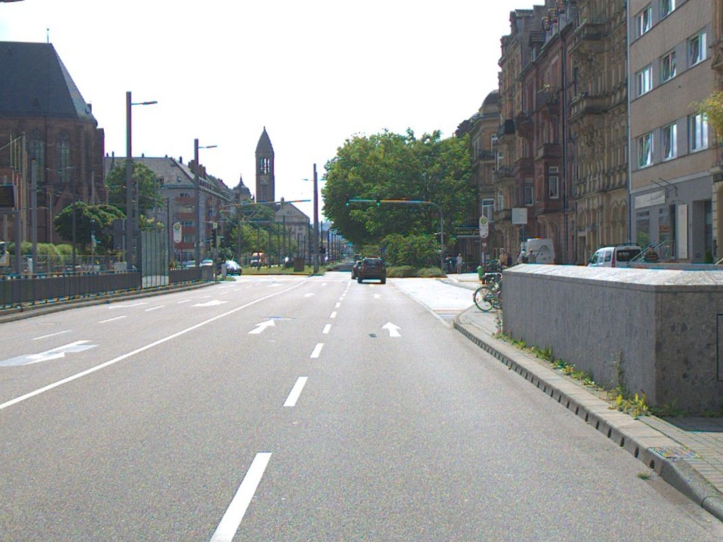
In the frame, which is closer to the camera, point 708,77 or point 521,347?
point 521,347

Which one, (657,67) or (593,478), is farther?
(657,67)

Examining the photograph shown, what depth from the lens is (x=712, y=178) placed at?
42.8 metres

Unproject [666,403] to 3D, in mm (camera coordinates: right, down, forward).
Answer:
(2931, 1213, 10444)

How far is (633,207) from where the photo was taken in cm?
5548

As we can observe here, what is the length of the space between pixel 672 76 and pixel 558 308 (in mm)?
36201

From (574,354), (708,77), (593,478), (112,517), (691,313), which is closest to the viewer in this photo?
(112,517)

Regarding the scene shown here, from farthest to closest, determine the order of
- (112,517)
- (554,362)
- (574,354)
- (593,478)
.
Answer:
(554,362)
(574,354)
(593,478)
(112,517)

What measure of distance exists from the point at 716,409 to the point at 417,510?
472 cm

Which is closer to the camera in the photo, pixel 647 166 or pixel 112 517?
pixel 112 517

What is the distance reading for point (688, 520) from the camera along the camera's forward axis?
6.67 meters

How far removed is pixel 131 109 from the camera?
5019 cm

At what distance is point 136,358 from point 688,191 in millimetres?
34471

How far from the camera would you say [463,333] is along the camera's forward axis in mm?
24221

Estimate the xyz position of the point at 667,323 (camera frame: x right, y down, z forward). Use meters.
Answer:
(2.96, 0.49, 10.50)

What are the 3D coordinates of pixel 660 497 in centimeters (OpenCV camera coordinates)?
(201, 145, 730)

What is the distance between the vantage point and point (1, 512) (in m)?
6.73

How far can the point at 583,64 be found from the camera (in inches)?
2538

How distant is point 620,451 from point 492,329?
45.8ft

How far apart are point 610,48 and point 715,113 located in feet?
76.8

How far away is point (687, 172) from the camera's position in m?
46.3

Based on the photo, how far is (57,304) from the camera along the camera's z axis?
121 feet

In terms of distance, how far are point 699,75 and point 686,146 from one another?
11.0 feet
